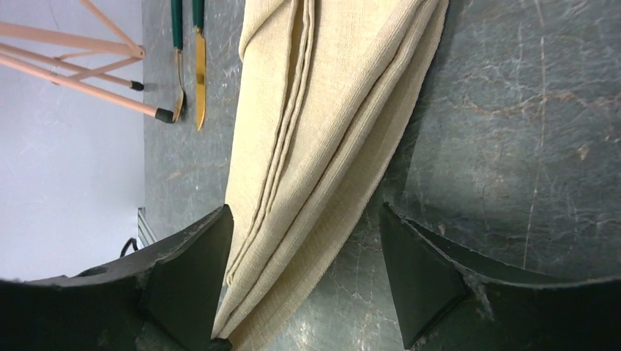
Question: How long is a straight line from the fingertips to the cloth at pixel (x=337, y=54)? (Unit: cm) Just the number.
Answer: 8.8

Question: Left or right of the gripper: the knife at pixel (x=199, y=124)?
Answer: left

Question: Along the tool's pointing axis, how far past the tip is the knife at pixel (x=199, y=124)? (Unit: cm) Just the number.
Answer: 21.3

